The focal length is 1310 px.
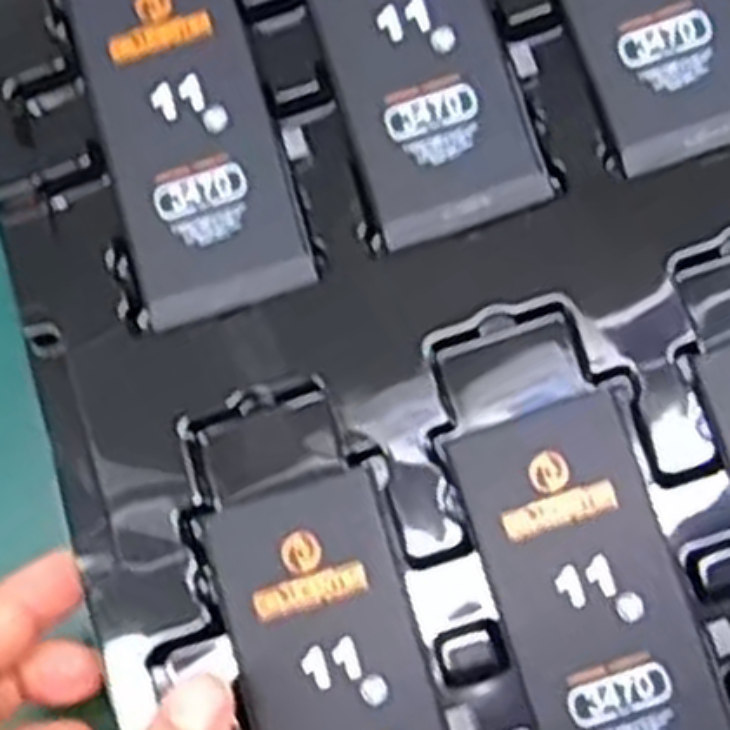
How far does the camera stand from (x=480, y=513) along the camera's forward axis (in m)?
0.308

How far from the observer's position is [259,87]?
1.114 ft

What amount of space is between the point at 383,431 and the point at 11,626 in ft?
0.313

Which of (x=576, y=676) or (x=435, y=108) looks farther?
(x=435, y=108)

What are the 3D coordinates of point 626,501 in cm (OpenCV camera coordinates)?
(6.2, 3.2, 30.4)

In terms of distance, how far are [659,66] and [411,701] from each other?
0.166 m

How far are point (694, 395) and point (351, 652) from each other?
101 mm

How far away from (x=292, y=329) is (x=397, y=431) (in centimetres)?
3.7

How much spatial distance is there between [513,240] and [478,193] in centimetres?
1.5

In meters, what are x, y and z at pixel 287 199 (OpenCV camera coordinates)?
(-0.019, -0.042, 0.333)

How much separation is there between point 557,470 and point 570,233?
0.191ft

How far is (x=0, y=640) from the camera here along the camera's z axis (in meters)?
0.307

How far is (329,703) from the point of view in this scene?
0.306 metres

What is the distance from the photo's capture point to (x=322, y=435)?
319 millimetres

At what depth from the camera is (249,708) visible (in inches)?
12.15

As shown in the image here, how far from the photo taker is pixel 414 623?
30.8 centimetres

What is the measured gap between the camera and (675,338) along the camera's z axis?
0.307 metres

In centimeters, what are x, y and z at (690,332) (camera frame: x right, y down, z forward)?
(7.8, -0.8, 30.7)

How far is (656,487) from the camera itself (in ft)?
0.998
